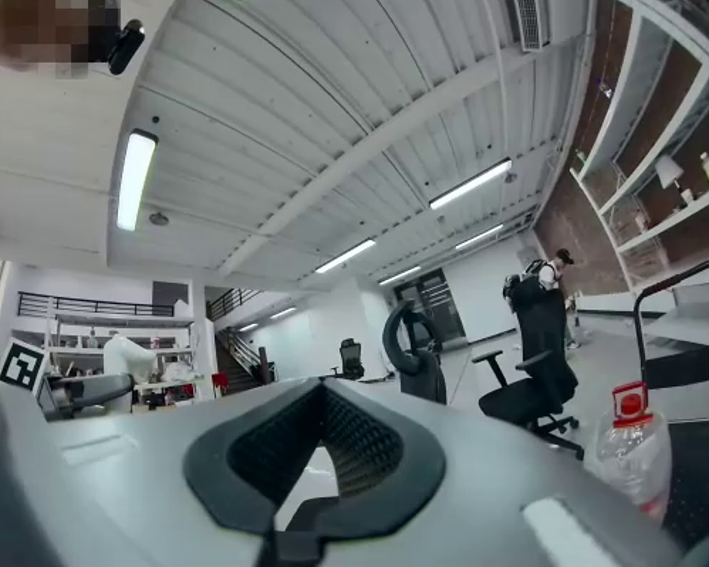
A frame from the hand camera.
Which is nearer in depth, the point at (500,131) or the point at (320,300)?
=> point at (500,131)
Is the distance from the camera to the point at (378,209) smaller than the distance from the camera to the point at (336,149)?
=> Nope.
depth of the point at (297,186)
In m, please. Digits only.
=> 2.20
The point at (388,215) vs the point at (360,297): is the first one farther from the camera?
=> Nope.
